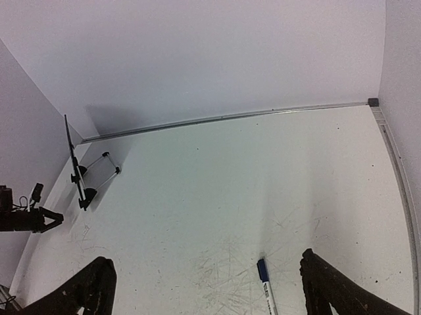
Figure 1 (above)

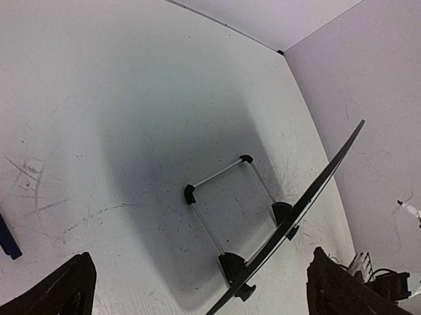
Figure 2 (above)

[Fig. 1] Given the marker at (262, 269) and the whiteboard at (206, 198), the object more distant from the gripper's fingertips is the whiteboard.
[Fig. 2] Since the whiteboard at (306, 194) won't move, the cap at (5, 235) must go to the right in the image to meet it.
